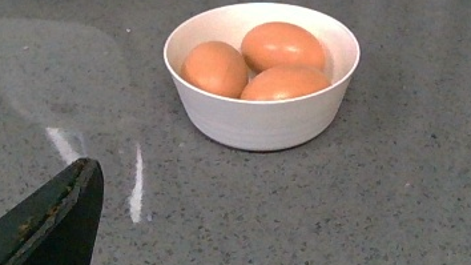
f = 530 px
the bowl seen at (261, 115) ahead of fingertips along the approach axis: 6.0 in.
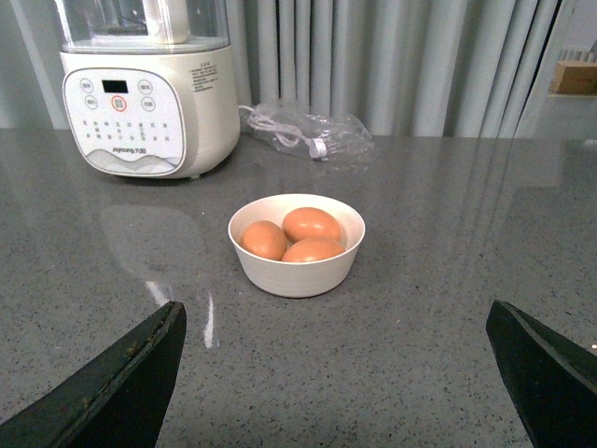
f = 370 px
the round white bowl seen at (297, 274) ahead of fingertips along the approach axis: 6.0 in.
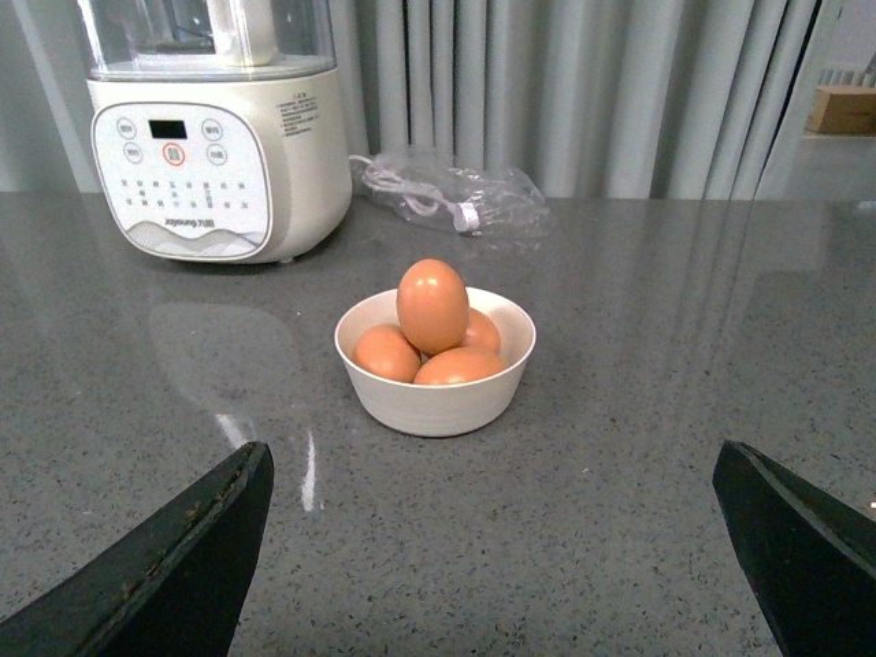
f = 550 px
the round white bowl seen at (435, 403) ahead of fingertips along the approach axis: 6.0 in.
